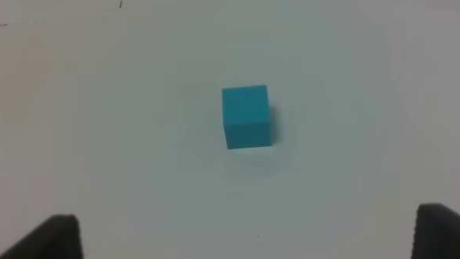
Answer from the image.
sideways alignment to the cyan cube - 2cm to the right
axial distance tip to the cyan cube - 27cm
